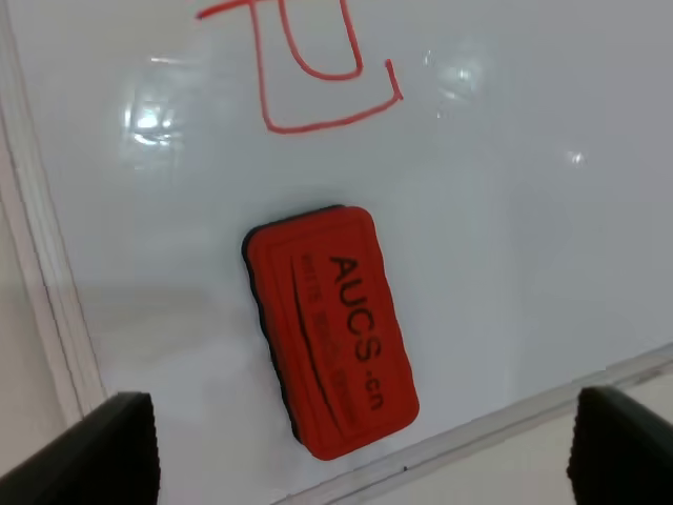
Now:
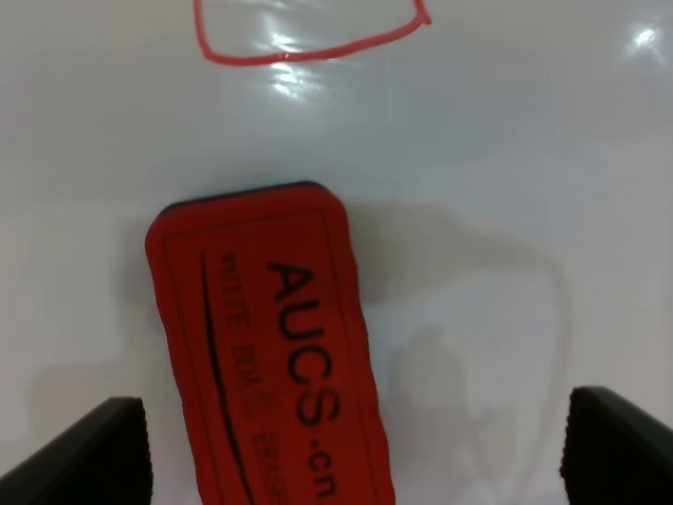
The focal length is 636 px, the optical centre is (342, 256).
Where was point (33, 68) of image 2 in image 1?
[223, 164]
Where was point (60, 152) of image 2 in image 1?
[239, 216]
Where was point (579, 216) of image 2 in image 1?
[550, 228]
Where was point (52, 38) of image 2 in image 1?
[234, 144]
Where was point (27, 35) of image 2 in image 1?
[219, 143]
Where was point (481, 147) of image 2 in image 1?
[489, 190]
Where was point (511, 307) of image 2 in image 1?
[515, 291]
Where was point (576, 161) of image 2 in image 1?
[544, 194]
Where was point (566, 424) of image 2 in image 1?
on the gripper
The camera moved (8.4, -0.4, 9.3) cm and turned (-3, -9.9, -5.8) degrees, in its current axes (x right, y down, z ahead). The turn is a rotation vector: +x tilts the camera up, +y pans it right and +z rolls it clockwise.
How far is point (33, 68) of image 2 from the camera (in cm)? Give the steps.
Same point in image 1: (223, 164)
Lens distortion: small
With the camera's turn undone = (223, 164) rotated by (3, 9.9, 5.8) degrees = (345, 125)
Parallax in x = 345 - 33 = 312 px
Pixels from centre = 345 - 342 = 3 px
Depth = (focal length * move right - pixels from centre * move ahead) / parallax = (636 * 8.4 - 3 * 9.3) / 312 = (5342.4 - 27.9) / 312 = 5314.5 / 312 = 17.0 cm
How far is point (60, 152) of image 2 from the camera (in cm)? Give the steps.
Same point in image 1: (239, 216)
Lens distortion: small
With the camera's turn undone = (239, 216) rotated by (3, 9.9, 5.8) degrees = (356, 178)
Parallax in x = 356 - 60 = 296 px
Pixels from centre = 356 - 342 = 14 px
Depth = (focal length * move right - pixels from centre * move ahead) / parallax = (636 * 8.4 - 14 * 9.3) / 296 = (5342.4 - 130.2) / 296 = 5212.2 / 296 = 17.6 cm
